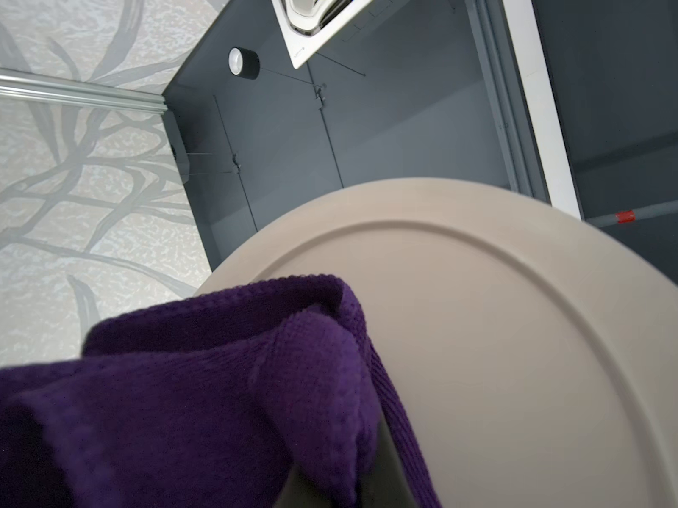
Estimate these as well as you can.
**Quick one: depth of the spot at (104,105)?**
Roughly 62.1 centimeters.

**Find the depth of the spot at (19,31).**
The depth is 44.5 centimeters.

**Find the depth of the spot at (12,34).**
It's roughly 44.7 centimeters from the lens.

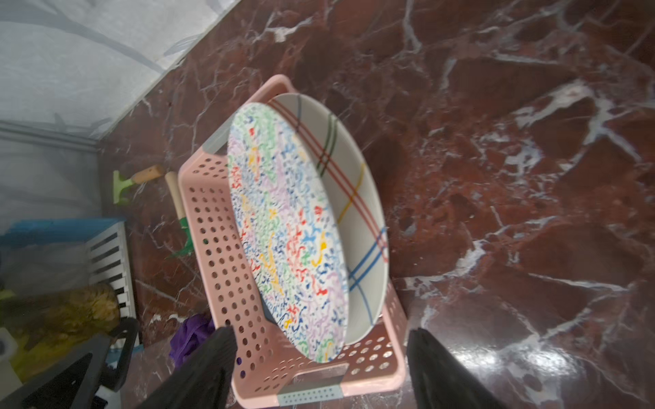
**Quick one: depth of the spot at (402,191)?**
Roughly 25.9 centimeters.

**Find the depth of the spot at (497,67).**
The depth is 21.8 centimeters.

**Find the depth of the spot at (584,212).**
It's roughly 19.1 centimeters from the lens.

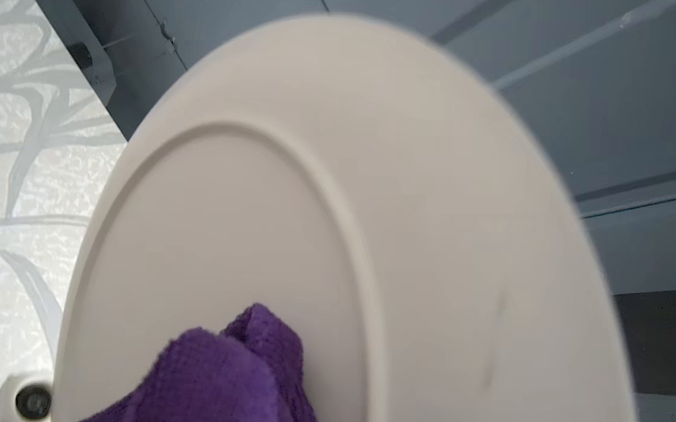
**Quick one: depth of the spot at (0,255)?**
Roughly 49.5 centimeters.

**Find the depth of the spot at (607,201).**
The depth is 191.1 centimeters.

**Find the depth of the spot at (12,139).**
It's roughly 53.6 centimeters from the lens.

